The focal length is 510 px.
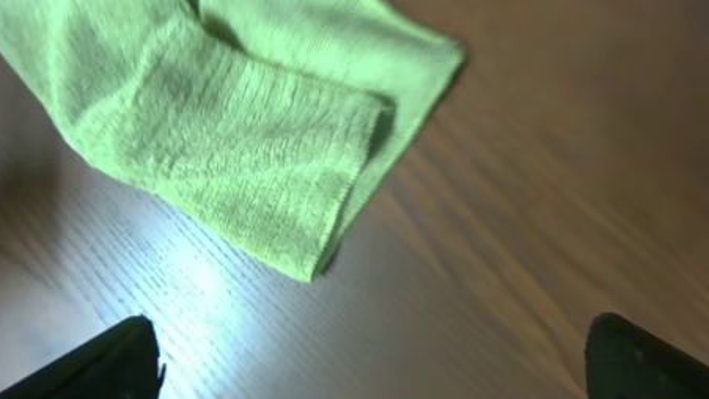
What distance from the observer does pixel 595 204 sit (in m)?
0.270

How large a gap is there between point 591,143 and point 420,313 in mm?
132

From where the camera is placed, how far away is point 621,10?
260 mm

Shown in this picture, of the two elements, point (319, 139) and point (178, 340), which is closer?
point (319, 139)

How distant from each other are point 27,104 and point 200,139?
0.133 metres

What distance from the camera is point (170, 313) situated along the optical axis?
1.058 ft

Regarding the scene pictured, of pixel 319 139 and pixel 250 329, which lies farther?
pixel 250 329

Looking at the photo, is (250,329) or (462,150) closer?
(462,150)

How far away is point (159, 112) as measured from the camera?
0.926 feet

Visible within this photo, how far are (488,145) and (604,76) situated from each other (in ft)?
0.232

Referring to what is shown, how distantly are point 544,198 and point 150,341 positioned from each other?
0.751 feet

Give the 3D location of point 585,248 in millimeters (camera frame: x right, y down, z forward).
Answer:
(124, 26, 272)

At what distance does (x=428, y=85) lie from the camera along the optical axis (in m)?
0.280

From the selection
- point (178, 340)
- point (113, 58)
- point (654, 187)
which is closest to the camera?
point (654, 187)

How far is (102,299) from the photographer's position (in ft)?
1.087

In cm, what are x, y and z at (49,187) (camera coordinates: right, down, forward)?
(-19.8, -0.8, 33.3)

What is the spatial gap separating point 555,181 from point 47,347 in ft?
1.096

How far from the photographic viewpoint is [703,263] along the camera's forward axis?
262 millimetres

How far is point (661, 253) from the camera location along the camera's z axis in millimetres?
265

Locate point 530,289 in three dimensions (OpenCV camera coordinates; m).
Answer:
(0.096, 0.049, 0.279)

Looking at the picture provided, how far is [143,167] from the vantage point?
287mm

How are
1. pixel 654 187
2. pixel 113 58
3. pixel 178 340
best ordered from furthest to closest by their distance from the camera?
pixel 178 340, pixel 113 58, pixel 654 187

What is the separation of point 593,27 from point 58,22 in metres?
0.297
